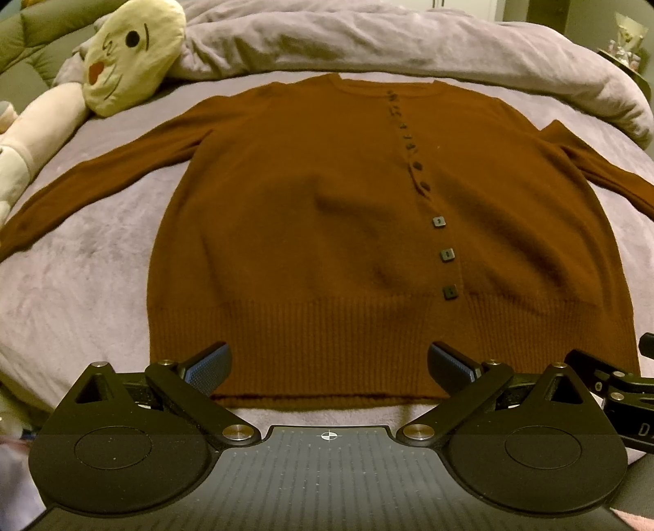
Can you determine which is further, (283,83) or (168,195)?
(283,83)

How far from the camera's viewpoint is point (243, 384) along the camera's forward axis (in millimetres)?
179

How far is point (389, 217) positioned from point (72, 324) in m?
0.30

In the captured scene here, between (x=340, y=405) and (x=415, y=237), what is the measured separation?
129 millimetres

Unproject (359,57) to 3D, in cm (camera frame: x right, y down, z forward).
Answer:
(6.0, -40.8, 48.3)

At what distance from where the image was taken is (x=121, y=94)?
0.45 m

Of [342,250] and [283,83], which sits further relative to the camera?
[283,83]

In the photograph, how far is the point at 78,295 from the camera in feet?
0.71

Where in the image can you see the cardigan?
(310, 228)

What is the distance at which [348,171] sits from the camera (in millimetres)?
273

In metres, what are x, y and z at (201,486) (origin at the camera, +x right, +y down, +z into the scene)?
(-0.024, 0.040, 0.042)

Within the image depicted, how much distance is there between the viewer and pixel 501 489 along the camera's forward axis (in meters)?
0.04

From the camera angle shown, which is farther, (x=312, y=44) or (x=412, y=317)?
(x=312, y=44)

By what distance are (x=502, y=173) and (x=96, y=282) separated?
422mm

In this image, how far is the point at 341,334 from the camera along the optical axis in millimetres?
192

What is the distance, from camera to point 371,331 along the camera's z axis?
0.19 metres

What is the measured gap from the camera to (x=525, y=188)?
0.851ft

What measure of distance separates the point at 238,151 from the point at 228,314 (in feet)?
0.65
